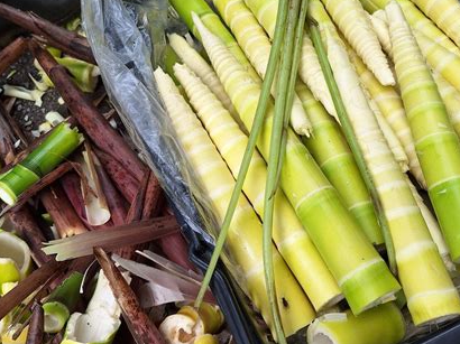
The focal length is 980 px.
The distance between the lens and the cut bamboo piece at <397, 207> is 0.773 m.
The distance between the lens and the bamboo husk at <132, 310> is 0.860 m.
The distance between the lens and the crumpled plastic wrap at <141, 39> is 0.946 m.
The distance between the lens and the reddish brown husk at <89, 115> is 0.992 m.
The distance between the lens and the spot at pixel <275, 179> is 0.782 m.
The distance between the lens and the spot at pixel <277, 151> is 0.788 m.
